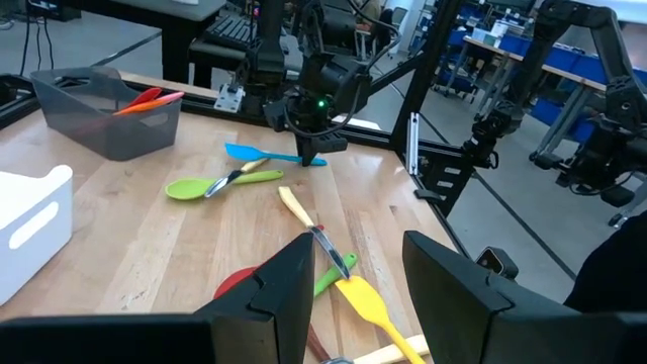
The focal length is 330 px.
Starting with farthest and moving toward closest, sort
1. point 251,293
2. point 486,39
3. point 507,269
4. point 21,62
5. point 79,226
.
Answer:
point 486,39, point 21,62, point 507,269, point 79,226, point 251,293

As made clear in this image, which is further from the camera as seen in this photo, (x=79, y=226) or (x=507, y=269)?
(x=507, y=269)

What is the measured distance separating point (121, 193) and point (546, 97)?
4871mm

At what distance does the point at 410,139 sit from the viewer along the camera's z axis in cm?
77.1

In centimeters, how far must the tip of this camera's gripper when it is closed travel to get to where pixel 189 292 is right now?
29.8

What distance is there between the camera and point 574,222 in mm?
2794

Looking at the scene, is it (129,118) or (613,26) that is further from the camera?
(613,26)

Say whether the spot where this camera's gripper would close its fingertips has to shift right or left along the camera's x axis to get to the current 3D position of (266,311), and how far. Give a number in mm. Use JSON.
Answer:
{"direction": "left", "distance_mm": 21}

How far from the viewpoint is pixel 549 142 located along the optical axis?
367.9 centimetres

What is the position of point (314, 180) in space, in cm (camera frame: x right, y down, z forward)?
(-2.1, -1.0, 60.9)

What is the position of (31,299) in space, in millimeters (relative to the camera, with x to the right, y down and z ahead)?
(-271, 105, 298)

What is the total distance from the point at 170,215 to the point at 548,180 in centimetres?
405.0

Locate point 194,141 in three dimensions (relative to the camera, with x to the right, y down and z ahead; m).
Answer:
(-0.249, -0.084, 0.619)

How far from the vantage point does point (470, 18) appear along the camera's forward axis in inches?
218.10

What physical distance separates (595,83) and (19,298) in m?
4.405

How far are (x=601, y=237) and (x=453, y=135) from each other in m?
1.727

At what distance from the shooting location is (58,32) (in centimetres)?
350.3

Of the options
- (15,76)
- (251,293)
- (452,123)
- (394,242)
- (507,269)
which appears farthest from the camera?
(452,123)

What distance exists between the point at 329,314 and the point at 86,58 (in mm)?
3829

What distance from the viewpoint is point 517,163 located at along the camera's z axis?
3747 mm

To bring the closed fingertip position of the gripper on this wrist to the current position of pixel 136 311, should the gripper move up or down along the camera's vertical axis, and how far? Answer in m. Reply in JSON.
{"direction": "down", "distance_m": 0.103}

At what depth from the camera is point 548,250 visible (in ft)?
7.568

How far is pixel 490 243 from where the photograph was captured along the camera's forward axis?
221.0cm

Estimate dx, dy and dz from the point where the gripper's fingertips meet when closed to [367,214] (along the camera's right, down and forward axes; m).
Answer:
(0.060, 0.031, 0.449)

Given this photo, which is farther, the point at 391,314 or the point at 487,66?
the point at 487,66

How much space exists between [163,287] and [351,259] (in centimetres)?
22.8

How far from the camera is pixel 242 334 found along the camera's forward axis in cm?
4.4
